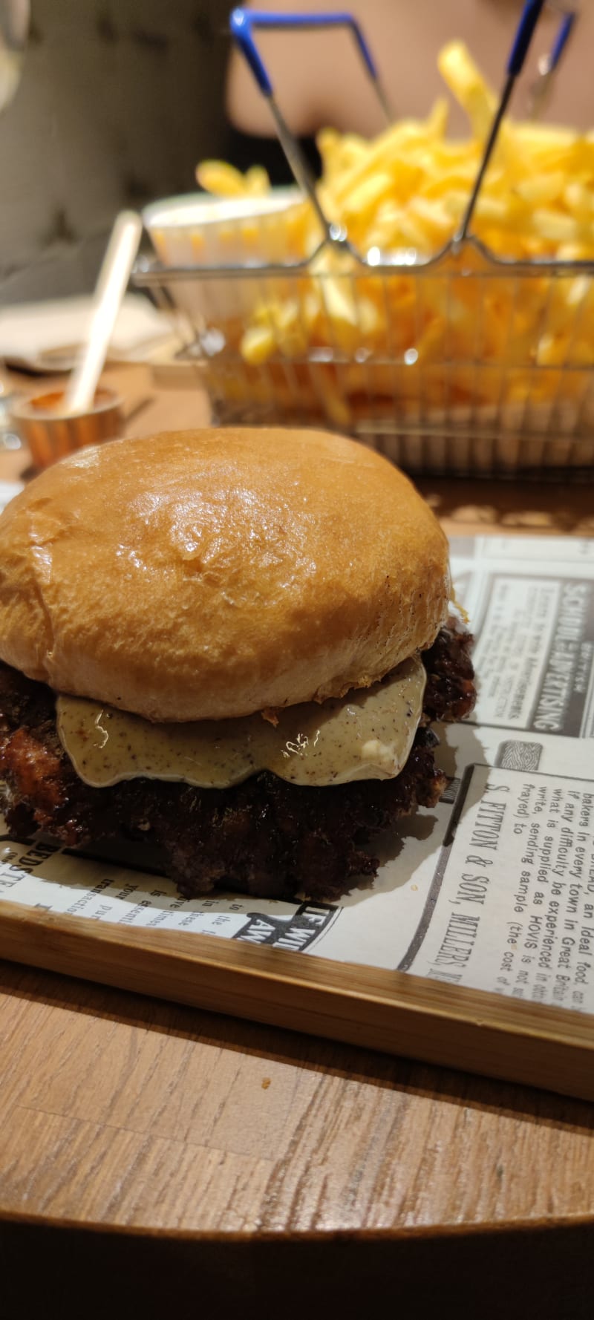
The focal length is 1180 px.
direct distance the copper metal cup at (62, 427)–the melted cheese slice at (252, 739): 11.3 inches
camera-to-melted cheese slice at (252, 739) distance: 12.7 inches
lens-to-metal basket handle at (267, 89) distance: 17.4 inches
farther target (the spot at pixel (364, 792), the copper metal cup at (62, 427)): the copper metal cup at (62, 427)
